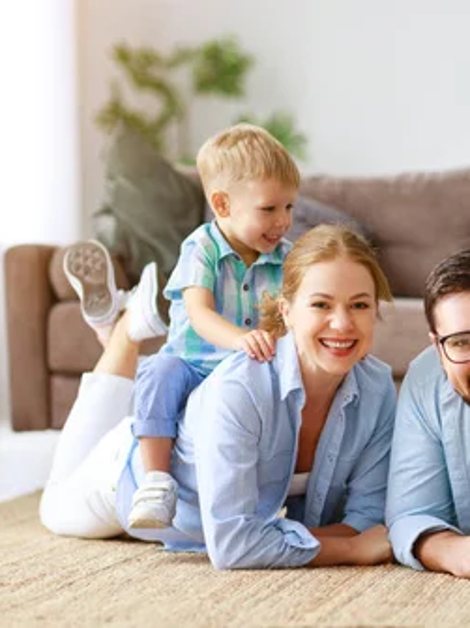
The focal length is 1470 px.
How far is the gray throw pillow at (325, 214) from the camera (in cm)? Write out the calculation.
Edges: (287, 235), (373, 236)
Physical size ~ 25.9 cm
Size in pixels = sqrt((373 - 287)**2 + (236 - 235)**2) = 86 px
Depth = focal length * physical size / size in pixels = 1470 * 25.9 / 86 = 442.7 cm
